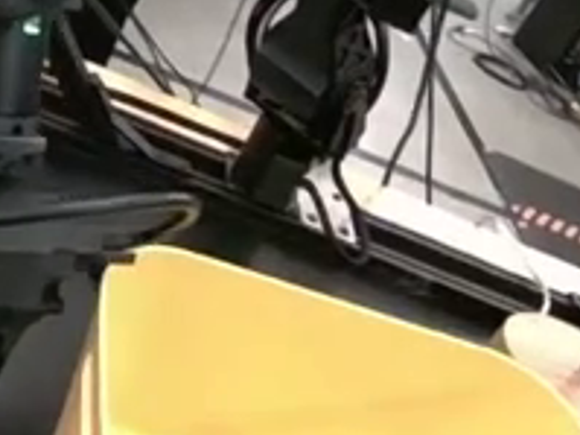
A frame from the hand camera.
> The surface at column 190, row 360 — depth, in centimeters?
approximately 50.5 cm
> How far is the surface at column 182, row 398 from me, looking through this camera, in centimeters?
approximately 51.5 cm
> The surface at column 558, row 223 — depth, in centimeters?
approximately 385.0 cm
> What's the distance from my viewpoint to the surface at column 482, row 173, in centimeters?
approximately 388.8 cm
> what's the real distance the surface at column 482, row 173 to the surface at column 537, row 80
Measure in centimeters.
approximately 176.8 cm
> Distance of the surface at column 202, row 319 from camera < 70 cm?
yes
